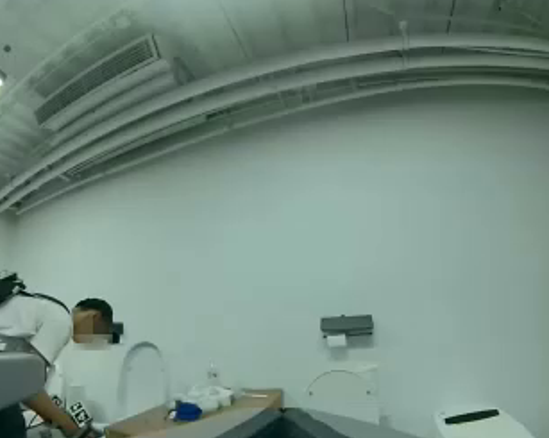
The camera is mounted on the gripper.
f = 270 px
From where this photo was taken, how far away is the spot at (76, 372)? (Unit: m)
1.81 m
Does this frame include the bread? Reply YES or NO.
NO
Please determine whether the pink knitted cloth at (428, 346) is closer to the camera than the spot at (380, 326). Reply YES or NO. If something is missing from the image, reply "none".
none
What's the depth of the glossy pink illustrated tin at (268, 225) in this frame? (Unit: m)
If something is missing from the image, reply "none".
none
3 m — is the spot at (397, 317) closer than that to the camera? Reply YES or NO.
YES
